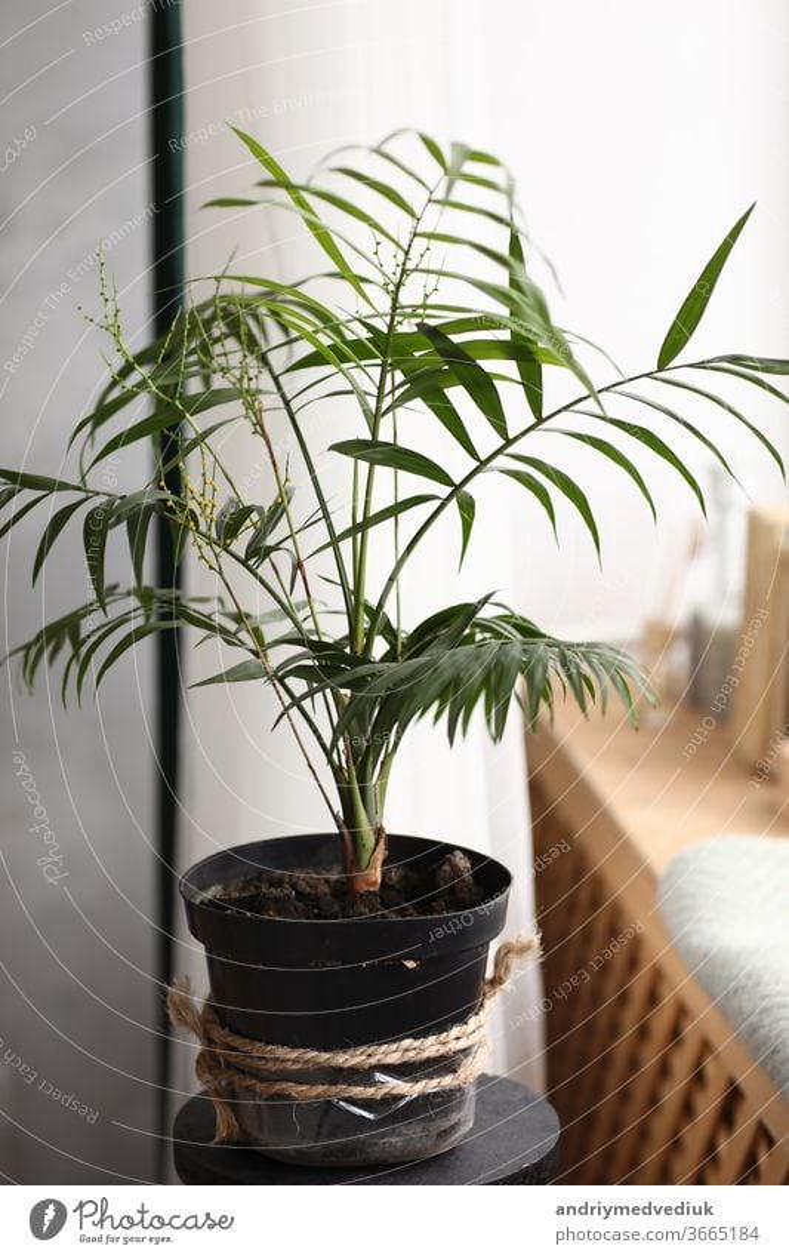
Distance (the black plastic pot at [344, 994], the round table top at [475, 1160]) (inches): 4.4
Distance (point [54, 900], the green leaf at [530, 362]) (inches): 20.5
Distance (point [40, 54], point [213, 3]) (inches): 4.3
point [153, 160] camera depth (inches): 44.6
farther object (the green leaf at [530, 362] | point [213, 3]): point [213, 3]
the round table top at [475, 1160] camera depth (inches): 35.0
